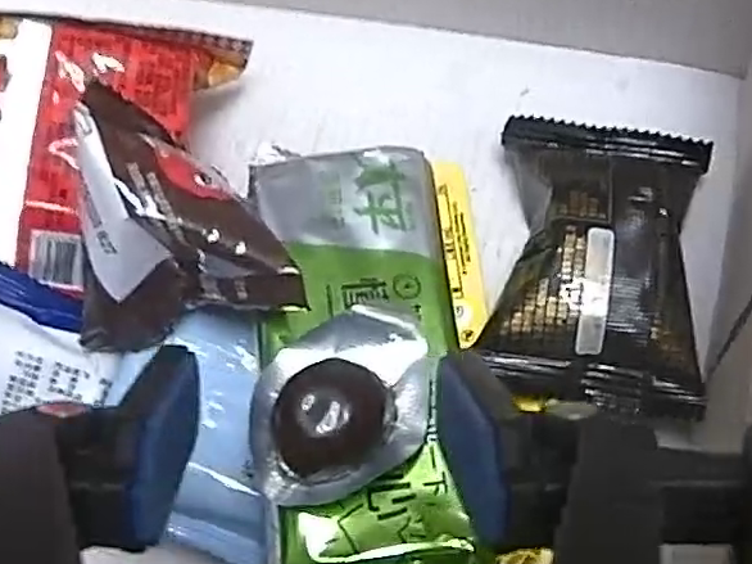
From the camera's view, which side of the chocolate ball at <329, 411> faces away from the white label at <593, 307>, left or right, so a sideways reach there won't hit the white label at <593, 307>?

left

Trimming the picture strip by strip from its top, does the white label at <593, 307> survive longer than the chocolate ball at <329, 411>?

no

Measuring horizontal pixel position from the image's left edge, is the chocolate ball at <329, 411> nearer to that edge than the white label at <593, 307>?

yes

